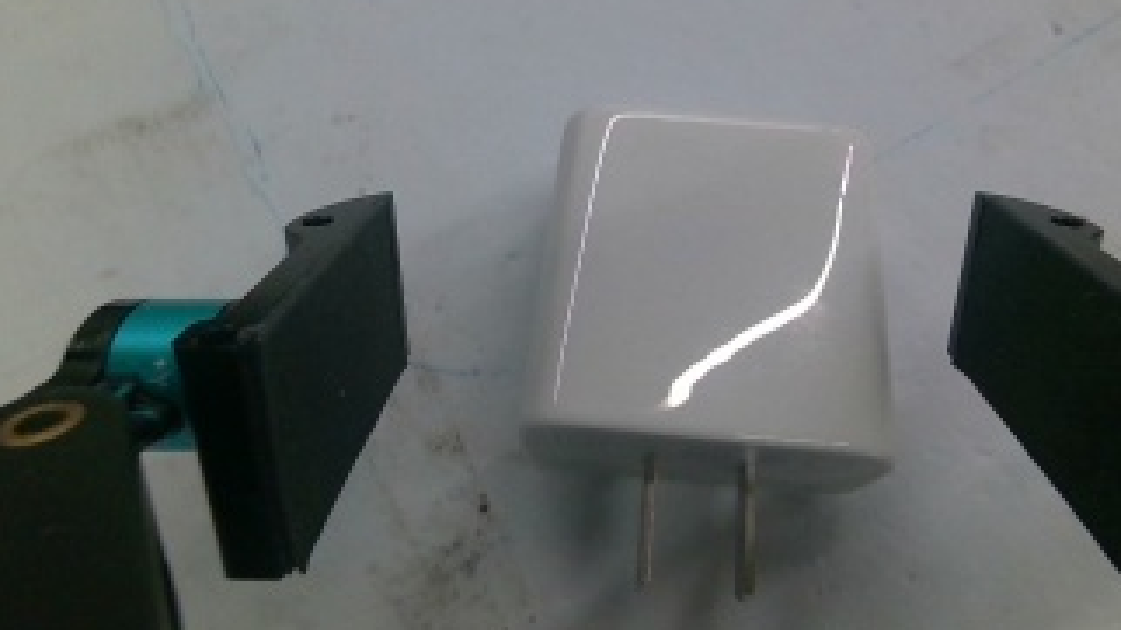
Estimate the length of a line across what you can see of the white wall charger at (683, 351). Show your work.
Real size ≈ 4.5 cm
Edge pixels: (531, 339), (885, 368)
Size in pixels = √((885 - 531)² + (368 - 339)²) = 355 px
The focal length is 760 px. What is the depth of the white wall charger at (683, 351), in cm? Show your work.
Distance from the camera = focal length · real size / size in pixels = 760 · 4.5 / 355 = 9.6 cm
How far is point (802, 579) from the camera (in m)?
0.107
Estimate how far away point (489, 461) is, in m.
0.114
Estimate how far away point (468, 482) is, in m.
0.112
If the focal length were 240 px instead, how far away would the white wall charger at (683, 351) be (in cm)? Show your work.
Distance from the camera = focal length · real size / size in pixels = 240 · 4.5 / 355 = 3.0 cm
